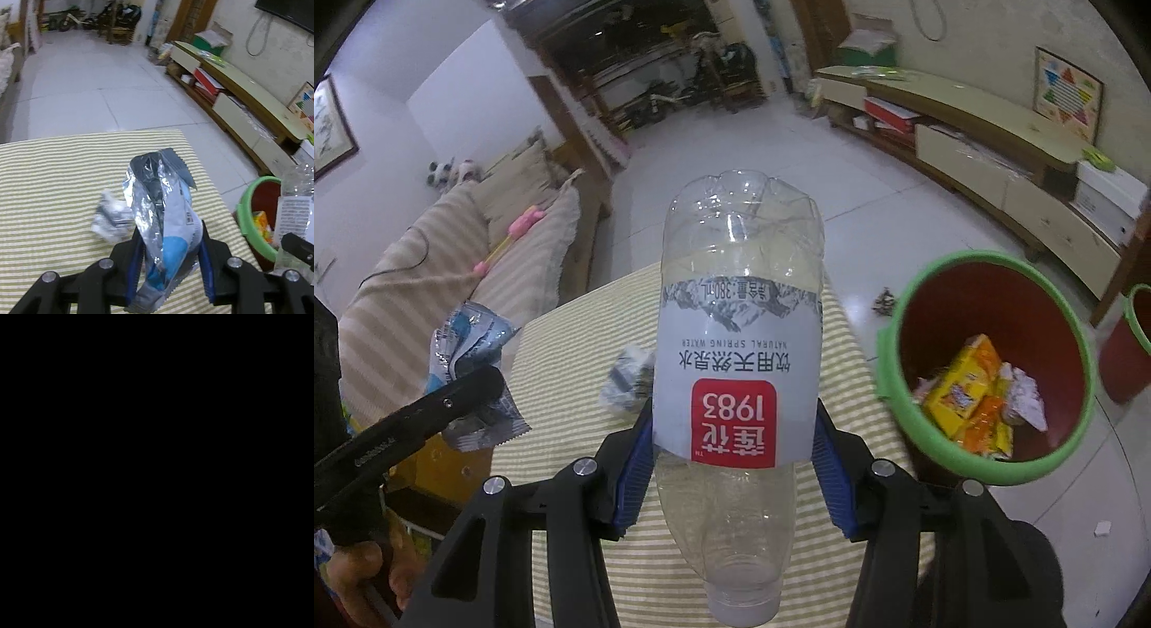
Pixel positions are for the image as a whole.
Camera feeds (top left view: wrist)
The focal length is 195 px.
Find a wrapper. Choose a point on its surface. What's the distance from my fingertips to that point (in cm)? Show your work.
Where the fingertips would meet: at (171, 228), depth: about 13.1 cm
Wrapper: at (163, 219), depth: about 9.3 cm
Forward = object depth - fingertip depth = 9.3 - 13.1 = -3.8 cm
Right of the fingertips: about -0.4 cm
Down from the fingertips: about -1.5 cm
Total distance = sqrt(forward^2 + right^2 + down^2) = sqrt((-3.8)^2 + (-0.4)^2 + (-1.5)^2) = 4.1 cm
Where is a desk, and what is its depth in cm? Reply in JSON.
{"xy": [46, 175], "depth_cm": 32.0}
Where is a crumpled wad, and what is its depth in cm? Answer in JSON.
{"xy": [110, 222], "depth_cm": 27.1}
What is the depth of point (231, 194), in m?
1.08
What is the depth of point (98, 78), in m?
1.53
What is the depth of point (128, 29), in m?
2.27
